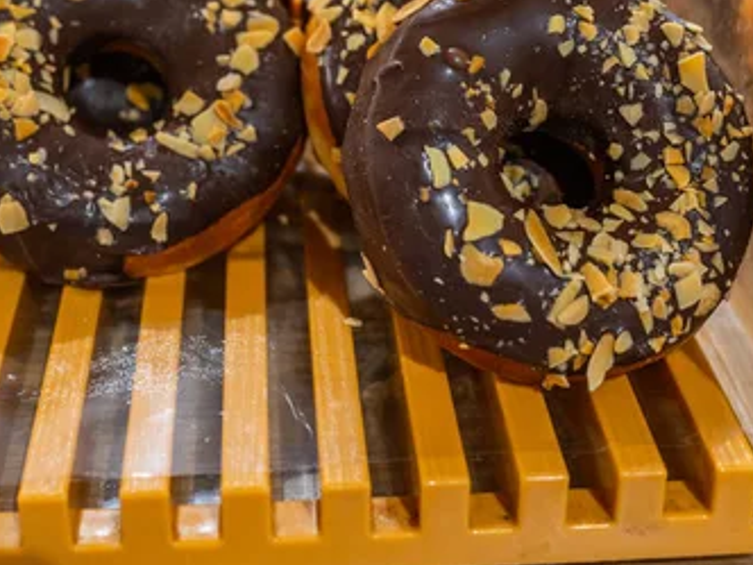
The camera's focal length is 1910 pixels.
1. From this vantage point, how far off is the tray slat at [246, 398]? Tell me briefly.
Roughly 40.3 centimeters.
